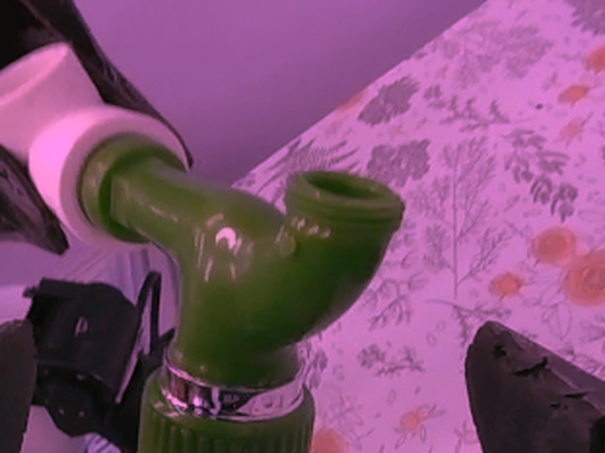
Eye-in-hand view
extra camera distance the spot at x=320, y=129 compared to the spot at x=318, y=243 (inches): 24.5
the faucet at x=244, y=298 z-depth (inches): 5.5
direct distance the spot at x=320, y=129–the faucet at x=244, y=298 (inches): 24.3
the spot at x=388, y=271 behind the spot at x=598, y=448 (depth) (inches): 18.3
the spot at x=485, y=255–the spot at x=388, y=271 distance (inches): 3.0
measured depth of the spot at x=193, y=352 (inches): 5.9
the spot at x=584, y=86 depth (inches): 22.6
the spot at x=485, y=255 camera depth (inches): 20.4
